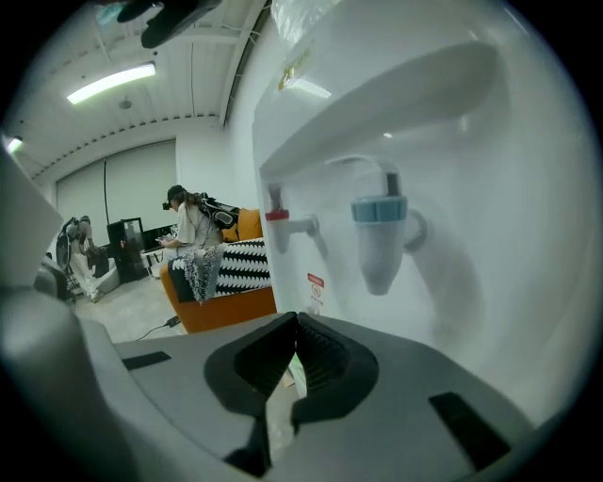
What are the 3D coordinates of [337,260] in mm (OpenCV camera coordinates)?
(38, 18, 139)

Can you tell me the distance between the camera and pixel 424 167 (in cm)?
6.1

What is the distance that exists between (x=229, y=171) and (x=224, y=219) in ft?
6.427

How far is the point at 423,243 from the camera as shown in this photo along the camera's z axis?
0.239 feet

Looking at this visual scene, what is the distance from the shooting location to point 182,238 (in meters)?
0.991

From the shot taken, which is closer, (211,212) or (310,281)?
(310,281)

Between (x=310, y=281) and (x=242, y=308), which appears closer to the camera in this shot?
(x=310, y=281)

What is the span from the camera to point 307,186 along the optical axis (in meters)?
0.153

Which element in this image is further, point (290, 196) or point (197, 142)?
point (197, 142)

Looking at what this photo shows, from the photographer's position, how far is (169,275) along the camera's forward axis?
41.9cm

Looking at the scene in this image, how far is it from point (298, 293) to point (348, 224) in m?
0.150

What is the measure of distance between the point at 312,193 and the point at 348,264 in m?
0.083

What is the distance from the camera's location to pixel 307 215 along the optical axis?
16.3 centimetres

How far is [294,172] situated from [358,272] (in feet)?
0.441

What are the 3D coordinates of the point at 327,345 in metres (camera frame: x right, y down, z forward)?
(0.015, 0.055, 0.066)

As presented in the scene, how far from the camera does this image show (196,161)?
215.5 cm

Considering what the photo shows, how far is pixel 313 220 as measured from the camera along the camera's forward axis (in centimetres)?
15.8

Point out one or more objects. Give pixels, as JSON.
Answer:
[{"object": "blue tap", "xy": [381, 235]}]
